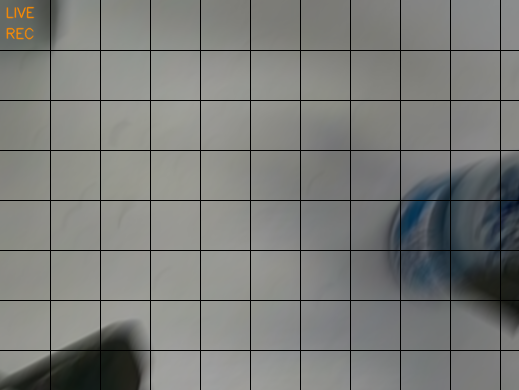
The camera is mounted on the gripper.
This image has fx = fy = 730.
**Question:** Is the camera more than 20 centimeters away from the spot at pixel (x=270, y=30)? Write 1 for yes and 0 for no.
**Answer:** 1

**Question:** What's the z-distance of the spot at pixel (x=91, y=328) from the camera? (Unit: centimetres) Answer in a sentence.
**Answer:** The spot at pixel (x=91, y=328) has a depth from the camera of 32.9 centimeters.

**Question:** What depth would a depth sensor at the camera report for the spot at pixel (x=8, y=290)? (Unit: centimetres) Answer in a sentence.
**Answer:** Relative to the camera, the spot at pixel (x=8, y=290) sits at a depth of 32.1 centimeters.

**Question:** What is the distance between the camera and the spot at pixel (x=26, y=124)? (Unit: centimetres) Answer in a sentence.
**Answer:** In camera coordinates, the spot at pixel (x=26, y=124) has a depth of 33.0 centimeters.

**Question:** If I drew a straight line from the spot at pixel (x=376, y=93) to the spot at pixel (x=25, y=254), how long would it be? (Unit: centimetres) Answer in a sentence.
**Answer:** The actual distance between the spot at pixel (x=376, y=93) and the spot at pixel (x=25, y=254) is close to 18.6 centimeters.

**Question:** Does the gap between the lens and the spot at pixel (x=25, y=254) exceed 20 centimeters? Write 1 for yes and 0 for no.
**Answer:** 1

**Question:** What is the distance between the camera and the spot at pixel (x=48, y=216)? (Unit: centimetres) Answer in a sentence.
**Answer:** The depth of the spot at pixel (x=48, y=216) is 32.9 centimeters.

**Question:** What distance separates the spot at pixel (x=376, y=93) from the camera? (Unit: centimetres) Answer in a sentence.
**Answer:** The spot at pixel (x=376, y=93) has a depth from the camera of 37.8 centimeters.

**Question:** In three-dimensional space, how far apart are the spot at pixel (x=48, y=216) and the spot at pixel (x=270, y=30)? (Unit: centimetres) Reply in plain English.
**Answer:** Straight-line distance, the spot at pixel (x=48, y=216) to the spot at pixel (x=270, y=30): 13.6 centimeters.

